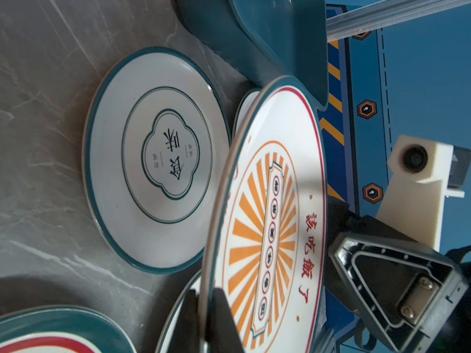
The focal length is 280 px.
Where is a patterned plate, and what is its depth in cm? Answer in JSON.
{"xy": [265, 243], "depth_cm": 15.3}
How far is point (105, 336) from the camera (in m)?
0.181
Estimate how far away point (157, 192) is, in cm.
24.6
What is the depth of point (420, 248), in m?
0.179
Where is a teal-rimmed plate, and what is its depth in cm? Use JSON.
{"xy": [155, 134], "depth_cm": 25.1}
